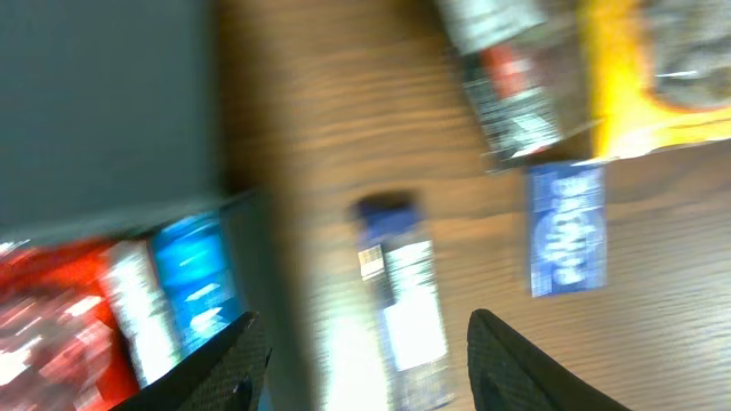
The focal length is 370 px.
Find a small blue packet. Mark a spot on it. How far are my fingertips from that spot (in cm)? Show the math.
Where the fingertips would meet: at (361, 340), depth ≈ 9.5 cm
Small blue packet: at (568, 228), depth ≈ 20.7 cm
Ahead = object depth − fingertip depth = 20.7 − 9.5 = 11.2 cm
Right of the fingertips ≈ 11.6 cm
Down from the fingertips ≈ -2.1 cm
Straight-line distance = √(ahead² + right² + down²) = √(11.2² + 11.6² + (-2.1)²) = 16.3 cm
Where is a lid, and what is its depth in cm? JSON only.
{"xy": [103, 103], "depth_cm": 15.0}
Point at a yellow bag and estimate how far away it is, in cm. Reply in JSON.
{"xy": [651, 79], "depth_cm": 18.6}
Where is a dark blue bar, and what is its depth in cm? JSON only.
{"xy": [399, 298], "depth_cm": 20.9}
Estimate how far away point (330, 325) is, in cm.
23.2
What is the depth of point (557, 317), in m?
0.24
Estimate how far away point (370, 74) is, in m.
0.21
